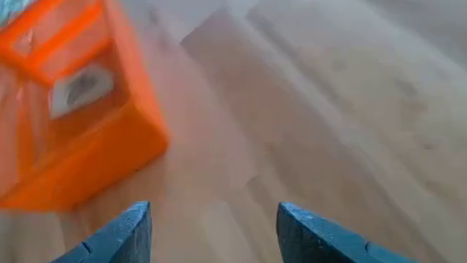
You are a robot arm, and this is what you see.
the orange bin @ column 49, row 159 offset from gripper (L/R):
left 77 millimeters
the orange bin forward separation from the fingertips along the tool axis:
49 millimeters
